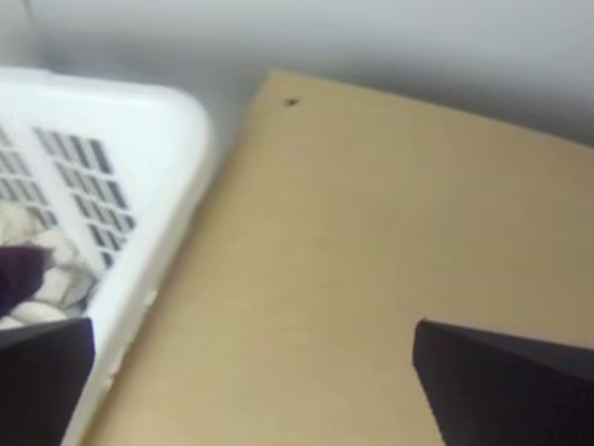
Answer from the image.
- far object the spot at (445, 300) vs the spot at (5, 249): spot at (5, 249)
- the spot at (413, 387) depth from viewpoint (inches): 10.0
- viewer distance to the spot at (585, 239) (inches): 11.6
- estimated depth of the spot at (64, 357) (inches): 3.6
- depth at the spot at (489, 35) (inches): 16.6
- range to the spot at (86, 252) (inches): 20.4
